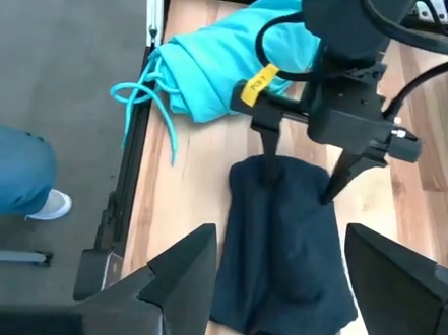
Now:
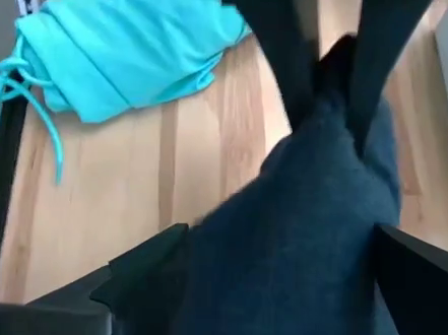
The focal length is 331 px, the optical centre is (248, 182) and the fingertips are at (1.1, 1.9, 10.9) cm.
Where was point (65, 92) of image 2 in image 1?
[185, 97]
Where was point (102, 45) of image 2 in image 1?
[213, 64]
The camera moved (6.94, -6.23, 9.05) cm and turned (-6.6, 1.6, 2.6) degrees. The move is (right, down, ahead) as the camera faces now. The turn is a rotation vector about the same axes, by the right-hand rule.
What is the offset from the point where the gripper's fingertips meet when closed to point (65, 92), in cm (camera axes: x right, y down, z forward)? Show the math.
In image 1: (185, 97)
Lens distortion: small
With the camera's turn undone = (185, 97) rotated by (6.6, -1.6, -2.6) degrees = (168, 58)
Shift in x = 168 − 65 = 103 px
Pixels from centre = 168 − 248 = -80 px
Depth = (focal length × move right − pixels from centre × move ahead) / shift = (331 × 6.94 − (-80) × 9.05) / 103 = (2297.14 − (-724)) / 103 = 3021.14 / 103 = 29.3 cm
Right of the camera ≈ -16.4 cm
Down from the camera ≈ -8.0 cm
From the fingertips = (right, down, depth) − fingertips = (-16.4, -8.0, 29.3) − (1.1, 1.9, 10.9) = (-17.5, -9.9, 18.4) cm
Is that point where the fingertips would close? no
